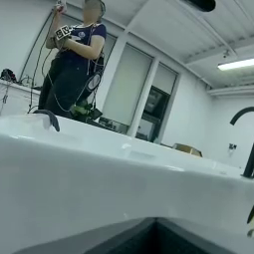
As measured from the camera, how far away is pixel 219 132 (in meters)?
3.491

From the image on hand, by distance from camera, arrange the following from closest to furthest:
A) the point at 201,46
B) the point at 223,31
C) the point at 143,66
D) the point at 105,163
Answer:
1. the point at 105,163
2. the point at 223,31
3. the point at 201,46
4. the point at 143,66

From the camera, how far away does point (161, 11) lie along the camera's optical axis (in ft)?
7.508

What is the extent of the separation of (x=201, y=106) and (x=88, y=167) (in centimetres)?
435.6

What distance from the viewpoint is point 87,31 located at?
1.101m

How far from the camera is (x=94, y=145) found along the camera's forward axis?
15.1cm

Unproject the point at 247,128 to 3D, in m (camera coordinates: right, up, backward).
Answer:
(2.795, 0.037, -2.831)

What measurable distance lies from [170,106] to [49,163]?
3690mm

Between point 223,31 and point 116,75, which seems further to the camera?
point 116,75

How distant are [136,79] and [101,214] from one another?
338.3 cm

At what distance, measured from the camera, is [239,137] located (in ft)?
9.672

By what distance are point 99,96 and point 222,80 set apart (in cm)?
320.0

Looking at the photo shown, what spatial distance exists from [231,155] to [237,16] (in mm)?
2909

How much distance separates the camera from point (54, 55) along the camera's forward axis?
272.3 centimetres

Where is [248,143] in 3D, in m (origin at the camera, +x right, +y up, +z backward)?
(2.745, -0.311, -2.720)

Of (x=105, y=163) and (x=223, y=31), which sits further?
(x=223, y=31)

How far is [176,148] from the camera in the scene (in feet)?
9.245

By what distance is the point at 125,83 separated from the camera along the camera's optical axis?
3.230 m

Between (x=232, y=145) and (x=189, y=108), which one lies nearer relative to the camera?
(x=232, y=145)

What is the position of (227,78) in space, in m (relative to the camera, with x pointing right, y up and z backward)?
(2.537, 1.330, -3.276)

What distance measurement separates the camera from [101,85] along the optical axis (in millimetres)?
2968

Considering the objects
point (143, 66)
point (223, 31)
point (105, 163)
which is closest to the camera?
point (105, 163)

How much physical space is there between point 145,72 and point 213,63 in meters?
1.620
